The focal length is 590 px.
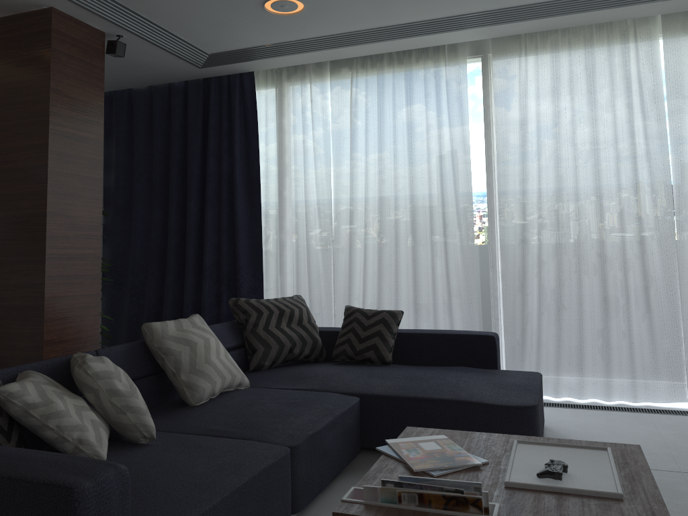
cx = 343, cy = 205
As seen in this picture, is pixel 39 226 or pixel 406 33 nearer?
pixel 39 226

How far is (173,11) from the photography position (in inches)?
147

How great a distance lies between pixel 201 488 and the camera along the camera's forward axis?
5.77 ft

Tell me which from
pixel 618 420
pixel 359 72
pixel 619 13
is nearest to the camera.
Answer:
pixel 618 420

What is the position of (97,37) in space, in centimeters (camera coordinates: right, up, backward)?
(-166, 113, -399)

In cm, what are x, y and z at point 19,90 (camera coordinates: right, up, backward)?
(-201, 71, -367)

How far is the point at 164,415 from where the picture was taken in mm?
2608

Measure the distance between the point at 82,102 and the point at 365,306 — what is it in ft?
8.07

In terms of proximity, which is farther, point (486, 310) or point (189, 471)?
point (486, 310)

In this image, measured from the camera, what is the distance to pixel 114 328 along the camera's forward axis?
17.3 feet

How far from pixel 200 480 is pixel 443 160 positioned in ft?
10.1

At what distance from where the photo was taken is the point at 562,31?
422 centimetres

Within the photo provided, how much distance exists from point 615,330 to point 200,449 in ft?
9.68

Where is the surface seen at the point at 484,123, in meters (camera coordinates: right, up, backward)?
(1.06, 0.61, -4.46)

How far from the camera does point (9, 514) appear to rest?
1349 millimetres

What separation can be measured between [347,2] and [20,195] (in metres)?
2.32

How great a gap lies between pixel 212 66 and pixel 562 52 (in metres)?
2.67

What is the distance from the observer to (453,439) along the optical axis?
2085mm

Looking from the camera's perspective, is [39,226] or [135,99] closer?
[39,226]

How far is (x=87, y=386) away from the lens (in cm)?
211

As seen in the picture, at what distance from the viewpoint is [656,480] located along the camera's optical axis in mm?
2565

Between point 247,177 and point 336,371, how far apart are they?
7.00 feet

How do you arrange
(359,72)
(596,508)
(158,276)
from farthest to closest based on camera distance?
(158,276)
(359,72)
(596,508)
